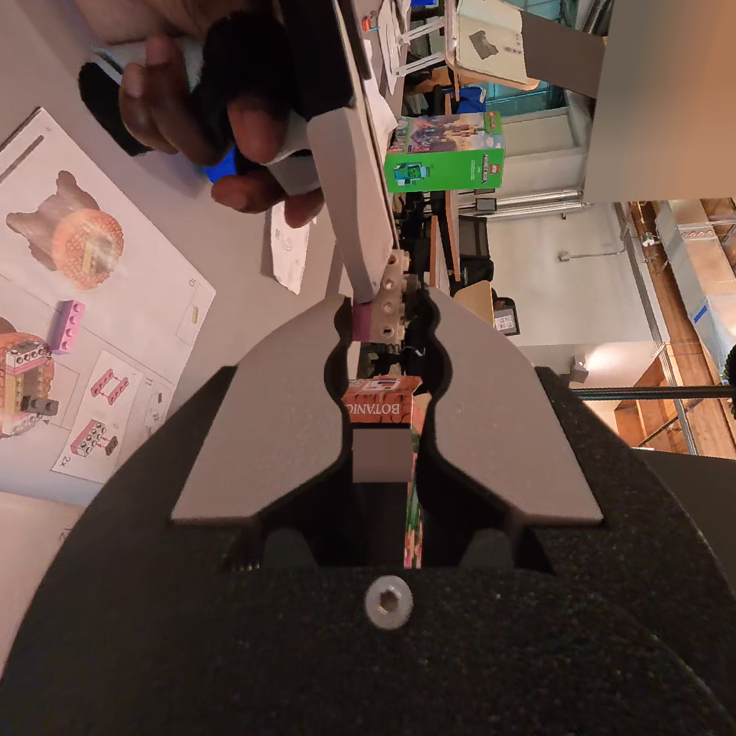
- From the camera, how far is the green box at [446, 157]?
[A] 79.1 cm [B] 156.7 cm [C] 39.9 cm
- [A]
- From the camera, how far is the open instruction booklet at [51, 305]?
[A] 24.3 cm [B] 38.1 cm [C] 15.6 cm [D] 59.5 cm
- [A]
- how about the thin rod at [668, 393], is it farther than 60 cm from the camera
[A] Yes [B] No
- [A]
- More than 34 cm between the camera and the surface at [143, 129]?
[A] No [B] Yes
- [A]
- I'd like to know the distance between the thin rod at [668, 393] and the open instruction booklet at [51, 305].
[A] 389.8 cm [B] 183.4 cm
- [B]
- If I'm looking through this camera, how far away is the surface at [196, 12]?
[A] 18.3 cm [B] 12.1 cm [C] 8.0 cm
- [B]
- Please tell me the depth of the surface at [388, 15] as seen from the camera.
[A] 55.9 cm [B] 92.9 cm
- [B]
